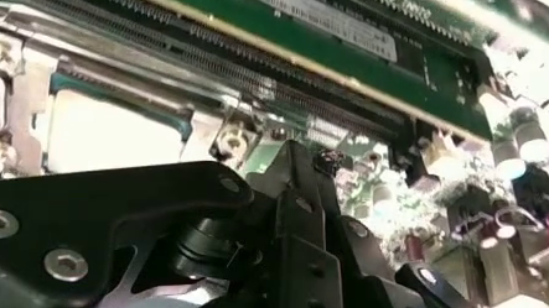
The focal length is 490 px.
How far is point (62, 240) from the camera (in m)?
0.074
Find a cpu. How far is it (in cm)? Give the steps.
Pixel: (107, 131)
Opposite edges: (47, 131), (179, 131)
Size in the image = 179 - 47 = 132 px
Real size ≈ 4.3 cm
Distance = focal length * real size / size in the image = 490 * 4.3 / 132 = 16.0 cm
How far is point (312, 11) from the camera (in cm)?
10.4
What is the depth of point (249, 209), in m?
0.112
